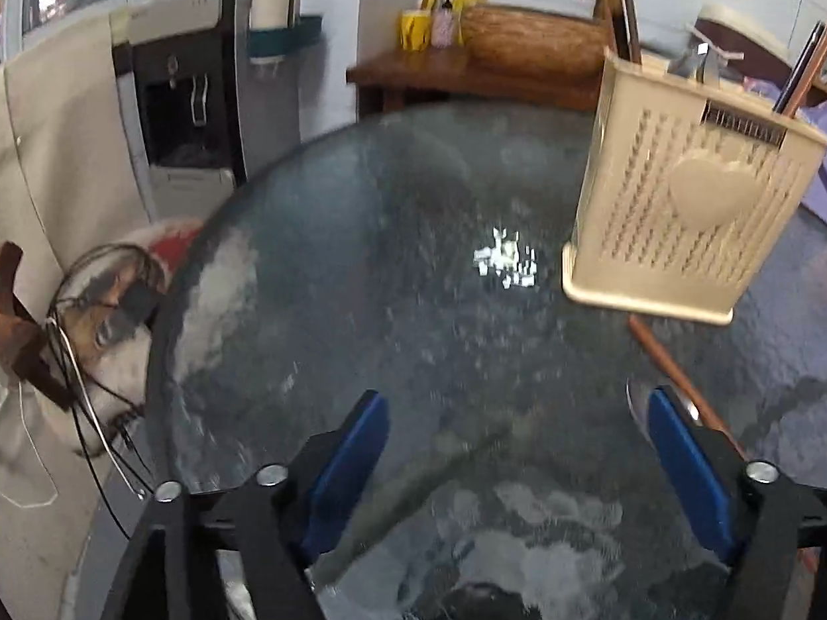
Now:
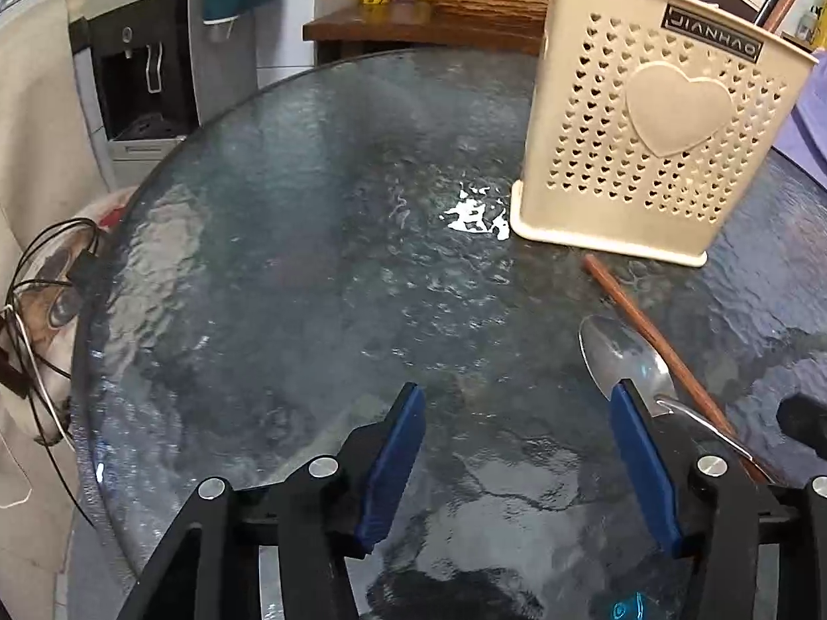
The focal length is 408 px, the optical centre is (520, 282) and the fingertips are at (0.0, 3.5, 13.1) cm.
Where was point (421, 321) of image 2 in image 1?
[471, 367]
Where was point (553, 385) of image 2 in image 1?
[595, 429]
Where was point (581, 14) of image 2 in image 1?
[634, 112]
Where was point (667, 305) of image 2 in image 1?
[698, 361]
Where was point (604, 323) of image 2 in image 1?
[645, 377]
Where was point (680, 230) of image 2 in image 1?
[711, 293]
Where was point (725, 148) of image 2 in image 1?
[750, 222]
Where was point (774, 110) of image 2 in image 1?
[794, 188]
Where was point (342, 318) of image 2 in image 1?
[397, 362]
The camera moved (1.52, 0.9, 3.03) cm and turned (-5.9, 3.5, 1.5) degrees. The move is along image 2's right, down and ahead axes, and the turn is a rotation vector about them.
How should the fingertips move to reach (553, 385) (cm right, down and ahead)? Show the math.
Same point in image 1: (595, 429)
Lens distortion: too large to triangulate
Depth by eye: about 17.8 cm
Right of the camera = (x - centre x) * depth / focal length = (553 - 520) * 17.8 / 408 = 1.4 cm
Down from the camera = (y - centre y) * depth / focal length = (385 - 282) * 17.8 / 408 = 4.5 cm
From the fingertips = (right, down, depth) - fingertips = (1.4, 4.5, 17.8) - (0.0, 3.5, 13.1) = (1.4, 1.0, 4.7) cm
Is that point where the fingertips would close? no
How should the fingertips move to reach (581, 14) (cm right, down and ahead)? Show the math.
Same point in image 1: (634, 112)
Lens distortion: too large to triangulate
Depth by eye: about 14.8 cm
Right of the camera: about 2.7 cm
Down from the camera: about -11.6 cm
From the fingertips = (right, down, depth) - fingertips = (2.7, -11.6, 14.8) - (0.0, 3.5, 13.1) = (2.7, -15.1, 1.7) cm
Is that point where the fingertips would close? no
